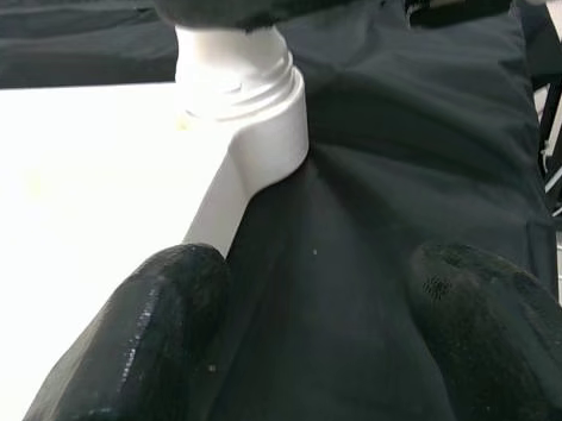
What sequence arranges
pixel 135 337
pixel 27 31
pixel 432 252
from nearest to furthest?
pixel 135 337, pixel 432 252, pixel 27 31

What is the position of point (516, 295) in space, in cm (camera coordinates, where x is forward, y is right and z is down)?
(7.0, 3.4, 1.2)

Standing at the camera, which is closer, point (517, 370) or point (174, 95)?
point (517, 370)

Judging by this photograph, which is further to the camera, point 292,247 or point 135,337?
point 292,247

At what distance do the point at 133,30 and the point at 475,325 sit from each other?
333 millimetres

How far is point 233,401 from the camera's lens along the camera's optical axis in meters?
0.140

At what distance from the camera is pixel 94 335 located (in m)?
0.065

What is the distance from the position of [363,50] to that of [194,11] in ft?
0.558

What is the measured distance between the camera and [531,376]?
0.060m

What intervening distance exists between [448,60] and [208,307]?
0.226m

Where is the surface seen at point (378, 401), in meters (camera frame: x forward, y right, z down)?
(0.132, 0.027, 0.052)

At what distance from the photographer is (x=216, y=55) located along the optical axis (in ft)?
0.578

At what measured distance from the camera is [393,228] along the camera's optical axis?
0.181 m

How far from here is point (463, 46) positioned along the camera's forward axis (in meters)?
0.270

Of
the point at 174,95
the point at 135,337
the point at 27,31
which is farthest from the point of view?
the point at 27,31

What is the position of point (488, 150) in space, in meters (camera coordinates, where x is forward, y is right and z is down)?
(0.205, 0.087, -0.025)

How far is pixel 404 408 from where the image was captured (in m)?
0.129

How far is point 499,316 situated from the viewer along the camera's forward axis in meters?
0.069

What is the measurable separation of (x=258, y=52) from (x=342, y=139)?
0.207 feet

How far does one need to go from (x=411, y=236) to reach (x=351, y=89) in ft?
0.345

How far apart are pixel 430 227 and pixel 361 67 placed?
12.3 centimetres

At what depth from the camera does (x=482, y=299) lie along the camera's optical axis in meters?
0.073

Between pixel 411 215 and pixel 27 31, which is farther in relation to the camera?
pixel 27 31
